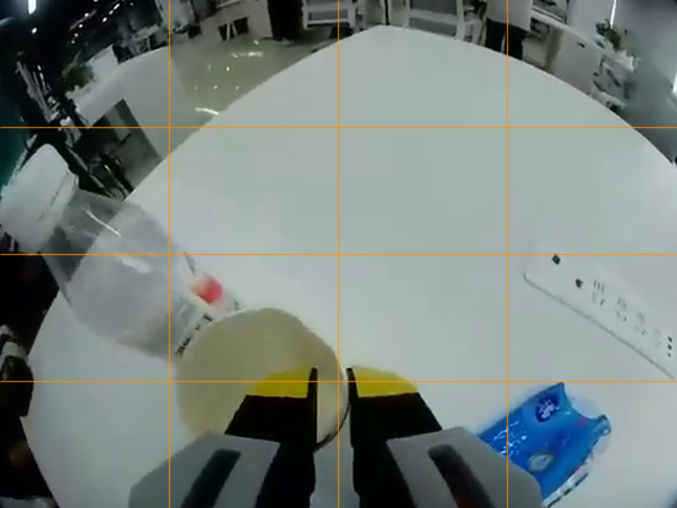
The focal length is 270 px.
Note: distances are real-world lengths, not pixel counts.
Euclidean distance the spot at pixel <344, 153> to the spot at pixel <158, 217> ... 22.4 cm.
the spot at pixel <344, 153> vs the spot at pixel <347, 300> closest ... The spot at pixel <347, 300>.
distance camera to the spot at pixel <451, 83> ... 35.3 cm.
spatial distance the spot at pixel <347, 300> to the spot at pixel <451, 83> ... 38.7 cm.
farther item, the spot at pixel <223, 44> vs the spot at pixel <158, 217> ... The spot at pixel <223, 44>.
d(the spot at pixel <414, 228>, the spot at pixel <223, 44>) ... 484.8 cm.
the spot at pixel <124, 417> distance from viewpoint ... 15.4 cm.
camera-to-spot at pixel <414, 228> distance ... 22.3 cm.
